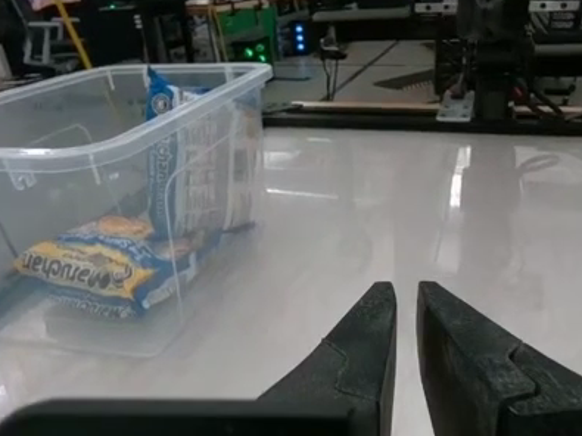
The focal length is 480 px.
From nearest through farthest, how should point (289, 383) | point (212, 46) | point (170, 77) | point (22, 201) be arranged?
point (289, 383) < point (22, 201) < point (170, 77) < point (212, 46)

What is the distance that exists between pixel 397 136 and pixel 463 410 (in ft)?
2.22

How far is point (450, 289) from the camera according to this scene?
0.36 meters

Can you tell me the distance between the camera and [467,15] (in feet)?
1.60

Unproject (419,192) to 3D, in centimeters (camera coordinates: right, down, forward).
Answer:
(14.4, -2.9, 52.3)

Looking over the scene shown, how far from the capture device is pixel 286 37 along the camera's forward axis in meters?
5.18

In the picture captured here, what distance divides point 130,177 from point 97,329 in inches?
5.38

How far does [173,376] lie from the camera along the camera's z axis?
1.032 feet

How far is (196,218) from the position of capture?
0.39 metres

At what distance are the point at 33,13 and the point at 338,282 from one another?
15.617 ft

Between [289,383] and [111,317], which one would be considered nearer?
[289,383]

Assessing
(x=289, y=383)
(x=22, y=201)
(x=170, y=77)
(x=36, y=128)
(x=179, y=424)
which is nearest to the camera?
(x=179, y=424)

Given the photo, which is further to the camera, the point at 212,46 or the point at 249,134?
the point at 212,46

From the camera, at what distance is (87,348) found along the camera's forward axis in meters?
0.35

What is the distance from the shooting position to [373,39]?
113.3cm

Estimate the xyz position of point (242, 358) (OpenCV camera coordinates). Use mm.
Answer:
(-31, 93, 321)

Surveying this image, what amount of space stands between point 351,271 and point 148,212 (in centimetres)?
16.7

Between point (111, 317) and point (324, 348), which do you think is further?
point (111, 317)

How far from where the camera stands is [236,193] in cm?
44.9

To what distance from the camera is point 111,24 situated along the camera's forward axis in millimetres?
4936

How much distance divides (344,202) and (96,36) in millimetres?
5230

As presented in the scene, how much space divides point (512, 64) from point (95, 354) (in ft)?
2.01

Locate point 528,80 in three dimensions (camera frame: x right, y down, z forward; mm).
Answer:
(351, -206, 668)
